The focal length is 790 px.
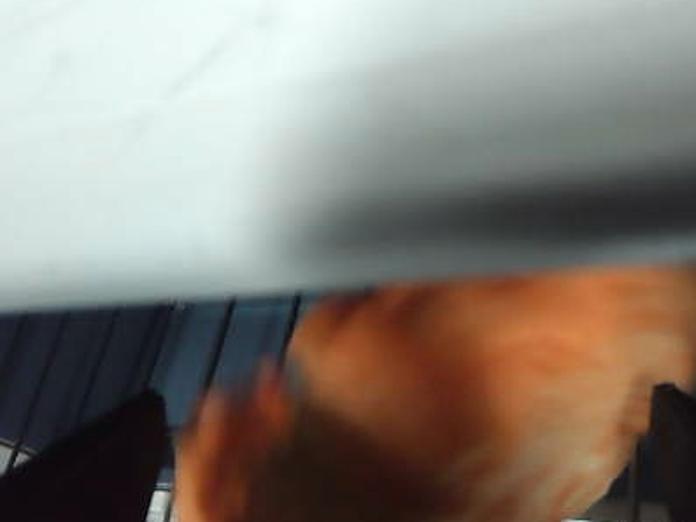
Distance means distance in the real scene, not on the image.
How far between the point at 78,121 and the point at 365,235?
0.031 metres

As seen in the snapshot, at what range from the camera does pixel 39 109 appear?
0.068 metres

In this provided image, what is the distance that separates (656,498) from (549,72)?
0.519 feet

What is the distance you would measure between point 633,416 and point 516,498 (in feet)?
0.079

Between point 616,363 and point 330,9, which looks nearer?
point 330,9

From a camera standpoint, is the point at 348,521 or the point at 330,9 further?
the point at 348,521

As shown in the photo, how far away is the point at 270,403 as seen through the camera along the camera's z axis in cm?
13.3

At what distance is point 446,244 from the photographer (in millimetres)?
44

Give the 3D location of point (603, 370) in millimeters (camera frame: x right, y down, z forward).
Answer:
(41, 18, 125)

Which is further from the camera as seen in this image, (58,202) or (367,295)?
(367,295)

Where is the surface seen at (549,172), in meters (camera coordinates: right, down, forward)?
(0.011, -0.005, 0.041)

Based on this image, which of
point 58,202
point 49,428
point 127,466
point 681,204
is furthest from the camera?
point 49,428

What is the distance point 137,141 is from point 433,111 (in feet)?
0.081

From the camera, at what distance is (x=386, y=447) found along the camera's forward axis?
12.3cm

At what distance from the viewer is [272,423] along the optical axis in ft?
0.431

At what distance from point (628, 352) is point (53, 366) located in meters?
0.221

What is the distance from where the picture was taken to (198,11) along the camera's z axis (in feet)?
0.206

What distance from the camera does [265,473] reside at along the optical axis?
13.0 cm

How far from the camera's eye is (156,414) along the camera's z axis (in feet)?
0.404

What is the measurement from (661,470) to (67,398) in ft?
0.750

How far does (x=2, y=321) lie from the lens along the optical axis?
0.276 m

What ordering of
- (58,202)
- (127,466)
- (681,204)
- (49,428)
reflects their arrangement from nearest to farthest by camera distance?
1. (681,204)
2. (58,202)
3. (127,466)
4. (49,428)

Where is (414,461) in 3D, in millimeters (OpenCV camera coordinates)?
(10, 31, 123)
